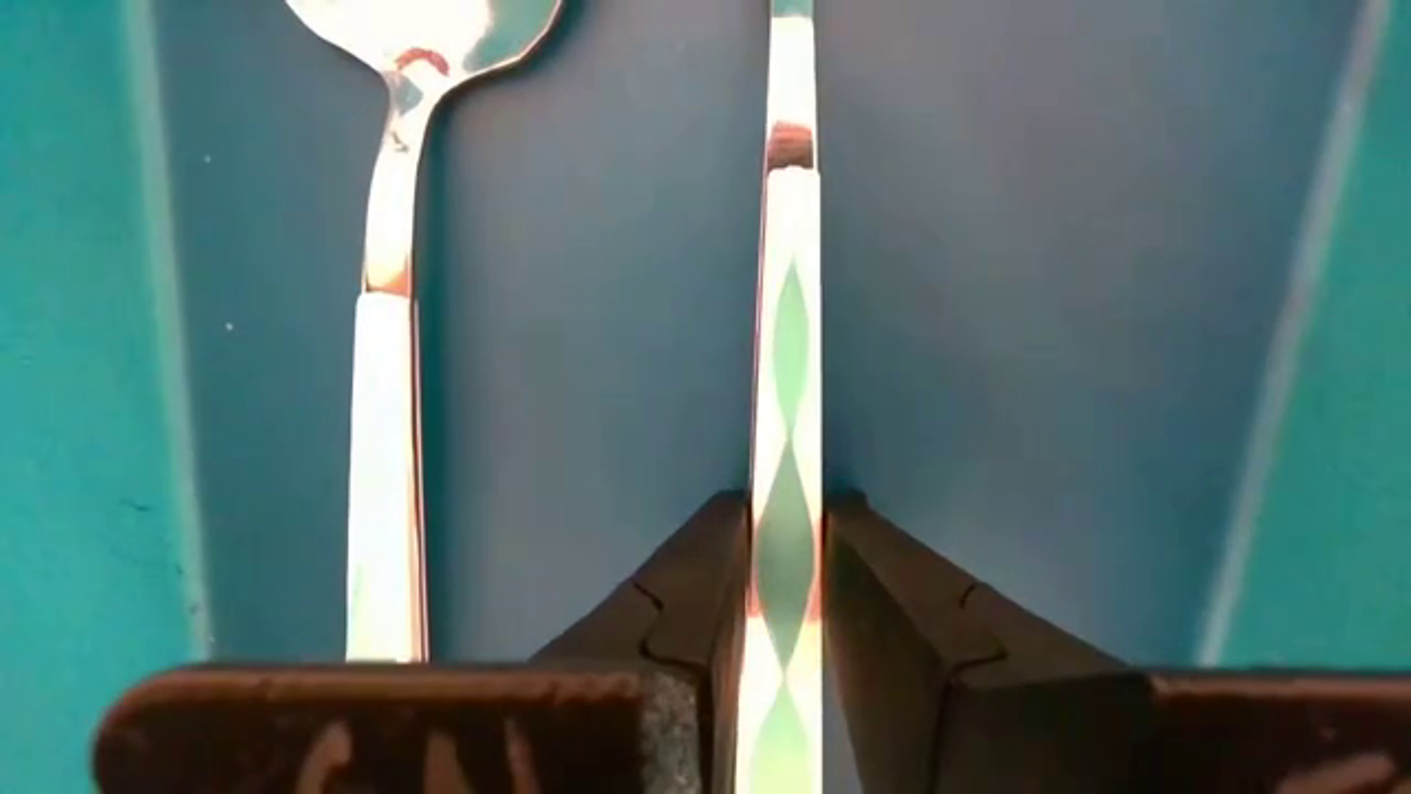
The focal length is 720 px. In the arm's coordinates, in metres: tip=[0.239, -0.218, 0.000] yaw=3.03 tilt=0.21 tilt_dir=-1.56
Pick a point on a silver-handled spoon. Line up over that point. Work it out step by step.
Silver-handled spoon: pixel (777, 331)
Where the gripper would land: (784, 523)
Offset right in the image ≈ -0.001 m
Offset up in the image ≈ 0.029 m
Image right, in the arm's axes = (cos(yaw), sin(yaw)) = (cos(3.03), sin(3.03)) = (-0.994, 0.111)
Image up, in the arm's axes = (-sin(yaw), cos(yaw)) = (-0.111, -0.994)
Move = offset right · image right + offset up · image up = -0.001 · (-0.994, 0.111) + 0.029 · (-0.111, -0.994) = (-0.002, -0.029) m
Target = tip + move = (0.239, -0.218) + (-0.002, -0.029) = (0.237, -0.247) m
Length of the move = √((-0.002)² + (-0.029)²) = 0.029 m
Lined up before the move (within 0.02 m)? 0.029 ≥ 0.02, so no
